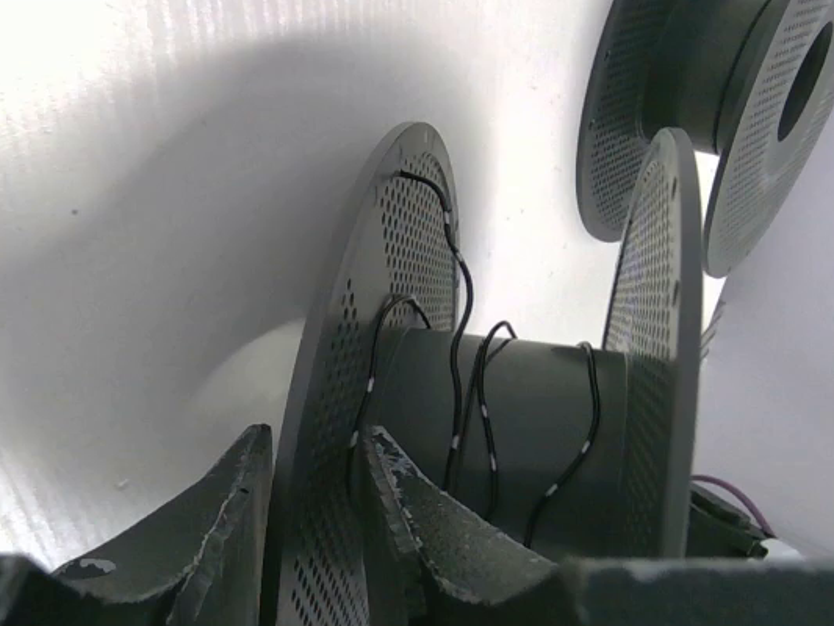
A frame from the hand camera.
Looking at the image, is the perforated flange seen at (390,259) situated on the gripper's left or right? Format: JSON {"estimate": "right"}
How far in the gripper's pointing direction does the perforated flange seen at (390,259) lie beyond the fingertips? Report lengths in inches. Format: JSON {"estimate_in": 2.2}
